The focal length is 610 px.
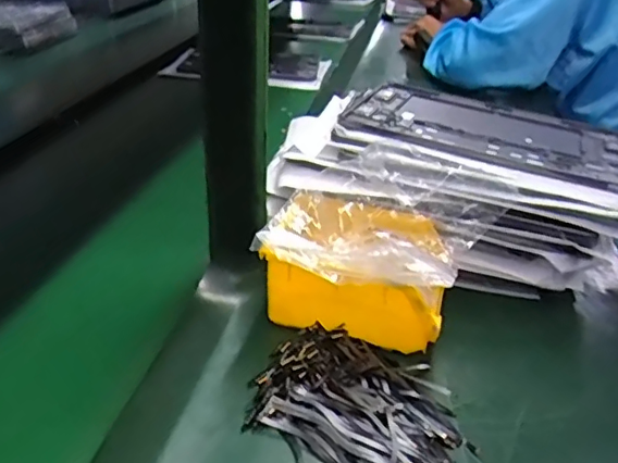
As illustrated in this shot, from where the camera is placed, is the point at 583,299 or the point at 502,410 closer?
the point at 502,410

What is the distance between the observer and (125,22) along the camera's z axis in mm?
1478

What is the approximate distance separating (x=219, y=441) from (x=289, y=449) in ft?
0.146

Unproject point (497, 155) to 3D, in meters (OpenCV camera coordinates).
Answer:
(0.164, -0.066, 0.534)

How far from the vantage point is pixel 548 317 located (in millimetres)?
529

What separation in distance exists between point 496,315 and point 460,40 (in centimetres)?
65.8

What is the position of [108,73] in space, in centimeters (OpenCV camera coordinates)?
(-49.9, -39.3, 152.4)

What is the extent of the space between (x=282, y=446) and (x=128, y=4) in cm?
133.9

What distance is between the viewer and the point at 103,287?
21.57 inches

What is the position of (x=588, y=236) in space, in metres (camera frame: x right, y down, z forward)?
(0.223, 0.004, 0.494)

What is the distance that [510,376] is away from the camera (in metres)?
0.456

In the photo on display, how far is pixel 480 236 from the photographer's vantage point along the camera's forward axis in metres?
0.514

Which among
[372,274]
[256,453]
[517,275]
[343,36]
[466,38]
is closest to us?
[256,453]

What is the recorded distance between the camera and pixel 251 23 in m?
0.435

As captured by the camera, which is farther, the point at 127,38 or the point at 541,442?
the point at 127,38

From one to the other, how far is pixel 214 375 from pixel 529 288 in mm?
282

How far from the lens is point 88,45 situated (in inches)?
57.94

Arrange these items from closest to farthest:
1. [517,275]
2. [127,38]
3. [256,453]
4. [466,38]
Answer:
[256,453]
[517,275]
[466,38]
[127,38]

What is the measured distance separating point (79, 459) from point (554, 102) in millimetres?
1012

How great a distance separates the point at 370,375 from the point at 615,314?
256 millimetres

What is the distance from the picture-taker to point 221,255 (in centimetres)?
53.6

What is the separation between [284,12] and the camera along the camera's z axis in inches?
67.10

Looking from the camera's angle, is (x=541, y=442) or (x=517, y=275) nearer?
(x=541, y=442)
